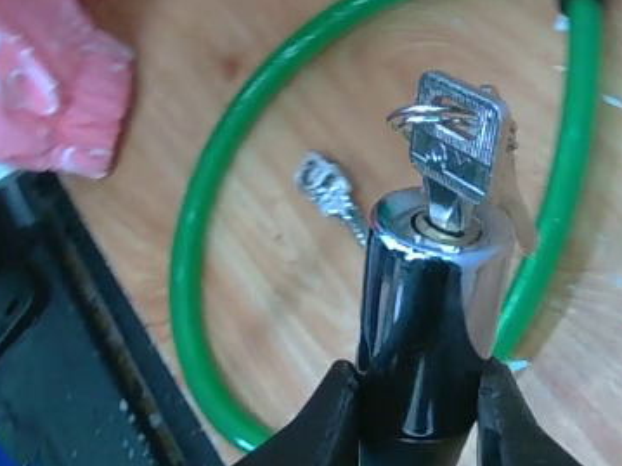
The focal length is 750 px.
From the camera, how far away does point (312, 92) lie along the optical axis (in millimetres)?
346

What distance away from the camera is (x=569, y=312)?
24.1cm

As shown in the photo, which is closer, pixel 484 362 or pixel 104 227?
pixel 484 362

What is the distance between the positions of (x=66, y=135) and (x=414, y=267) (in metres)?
0.33

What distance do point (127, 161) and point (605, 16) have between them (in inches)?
10.04

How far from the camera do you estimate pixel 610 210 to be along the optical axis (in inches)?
9.52

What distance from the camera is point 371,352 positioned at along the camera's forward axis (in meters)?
0.13

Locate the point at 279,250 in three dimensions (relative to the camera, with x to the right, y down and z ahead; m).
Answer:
(-0.012, 0.008, 0.332)

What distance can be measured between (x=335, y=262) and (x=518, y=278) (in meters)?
0.09

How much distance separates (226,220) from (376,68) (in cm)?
9.8

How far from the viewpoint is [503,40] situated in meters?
0.29

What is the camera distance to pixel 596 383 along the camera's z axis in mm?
228

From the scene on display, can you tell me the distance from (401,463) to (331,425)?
35 mm

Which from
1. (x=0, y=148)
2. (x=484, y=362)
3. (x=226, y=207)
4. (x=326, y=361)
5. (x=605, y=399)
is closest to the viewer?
(x=484, y=362)

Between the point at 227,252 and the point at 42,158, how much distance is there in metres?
0.12

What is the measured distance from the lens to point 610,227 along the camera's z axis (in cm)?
24.0

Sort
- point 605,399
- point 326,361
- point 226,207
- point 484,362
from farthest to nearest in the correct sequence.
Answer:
point 226,207 > point 326,361 > point 605,399 > point 484,362

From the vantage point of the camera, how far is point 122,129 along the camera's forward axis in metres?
0.43

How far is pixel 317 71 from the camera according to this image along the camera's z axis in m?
0.35

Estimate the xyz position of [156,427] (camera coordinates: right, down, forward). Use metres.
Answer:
(-0.068, 0.089, 0.355)

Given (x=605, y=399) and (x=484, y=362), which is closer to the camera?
(x=484, y=362)

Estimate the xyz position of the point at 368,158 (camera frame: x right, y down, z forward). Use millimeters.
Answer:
(25, -31, 315)
